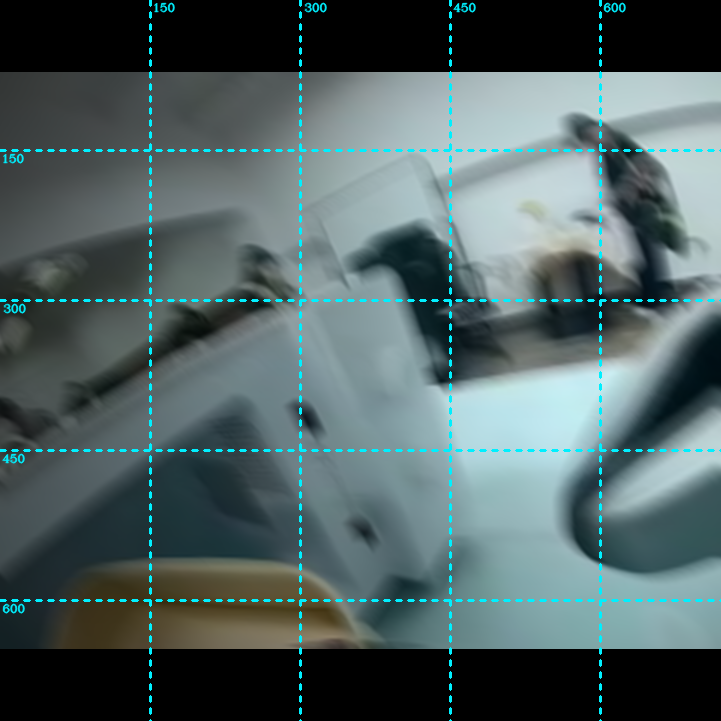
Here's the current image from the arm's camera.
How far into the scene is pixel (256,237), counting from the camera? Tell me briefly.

It's roughly 4.15 metres from the lens.

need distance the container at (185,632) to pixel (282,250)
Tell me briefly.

I get 4.31 metres.

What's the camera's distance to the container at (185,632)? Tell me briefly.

The depth is 0.13 metres.

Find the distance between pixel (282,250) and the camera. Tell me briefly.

Maybe 4.17 metres.

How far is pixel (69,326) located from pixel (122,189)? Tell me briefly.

About 2.53 metres, straight-line.

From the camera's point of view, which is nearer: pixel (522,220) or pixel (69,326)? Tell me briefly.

That's pixel (522,220).

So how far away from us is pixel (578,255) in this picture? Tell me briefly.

About 2.79 metres.

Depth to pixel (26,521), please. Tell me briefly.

Maybe 0.13 metres.

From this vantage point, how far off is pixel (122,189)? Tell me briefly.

Estimated at 2.88 metres.

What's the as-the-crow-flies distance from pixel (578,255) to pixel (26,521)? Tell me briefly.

That's roughly 3.35 metres.

